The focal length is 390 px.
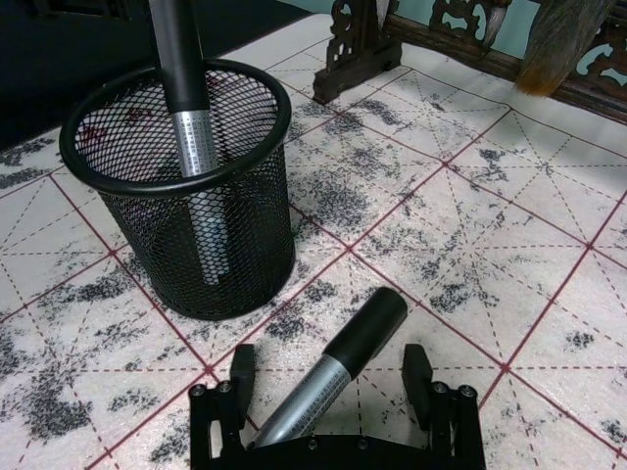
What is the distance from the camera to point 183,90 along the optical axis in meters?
0.151

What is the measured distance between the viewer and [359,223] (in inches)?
9.51

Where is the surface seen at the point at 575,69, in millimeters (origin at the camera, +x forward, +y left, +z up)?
(222, -153, 98)

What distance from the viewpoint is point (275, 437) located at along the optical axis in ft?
0.504

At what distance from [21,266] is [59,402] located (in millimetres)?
92

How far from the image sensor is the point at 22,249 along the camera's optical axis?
229 mm

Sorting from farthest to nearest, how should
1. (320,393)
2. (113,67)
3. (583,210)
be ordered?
(113,67)
(583,210)
(320,393)

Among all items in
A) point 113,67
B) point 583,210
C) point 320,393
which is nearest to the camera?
point 320,393

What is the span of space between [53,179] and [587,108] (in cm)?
34.8

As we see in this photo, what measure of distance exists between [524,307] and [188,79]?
0.197 meters

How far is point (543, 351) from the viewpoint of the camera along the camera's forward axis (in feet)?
0.616

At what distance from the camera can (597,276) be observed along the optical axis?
0.699ft

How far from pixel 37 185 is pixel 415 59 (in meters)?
0.339

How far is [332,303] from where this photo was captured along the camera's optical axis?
0.681 feet

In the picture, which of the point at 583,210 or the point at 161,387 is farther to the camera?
the point at 583,210

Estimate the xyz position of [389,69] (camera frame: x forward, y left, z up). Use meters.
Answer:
(0.359, -0.070, 0.157)

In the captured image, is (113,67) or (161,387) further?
(113,67)

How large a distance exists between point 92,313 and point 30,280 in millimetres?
47

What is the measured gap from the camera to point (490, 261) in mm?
222

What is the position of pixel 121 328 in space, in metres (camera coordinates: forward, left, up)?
(0.197, 0.099, -0.048)

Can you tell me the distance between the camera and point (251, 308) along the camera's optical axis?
20.2 centimetres

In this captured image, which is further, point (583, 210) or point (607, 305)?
point (583, 210)

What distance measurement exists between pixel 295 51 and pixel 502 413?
353 millimetres
